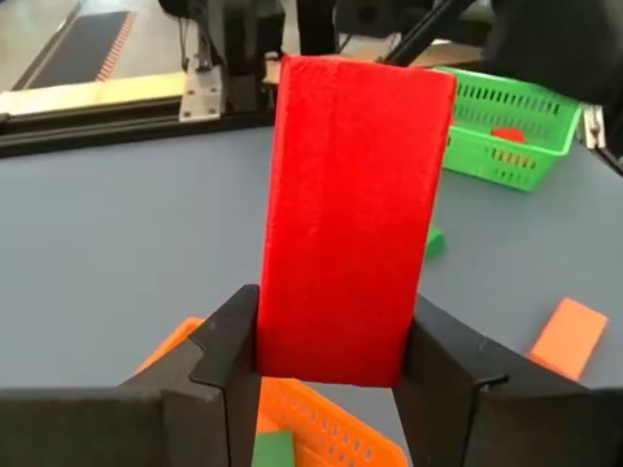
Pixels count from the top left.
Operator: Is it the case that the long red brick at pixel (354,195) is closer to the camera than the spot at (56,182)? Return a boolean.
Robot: True
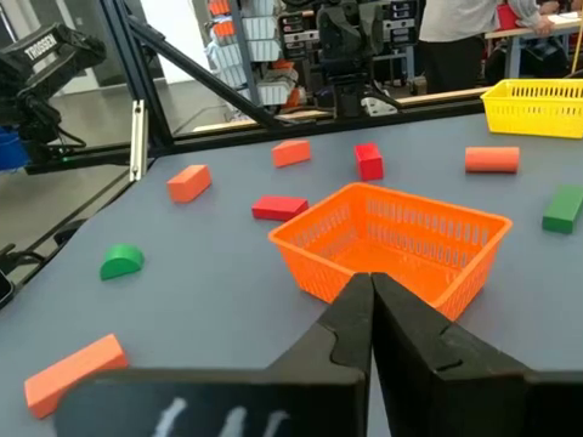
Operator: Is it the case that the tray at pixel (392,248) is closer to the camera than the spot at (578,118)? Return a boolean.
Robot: True
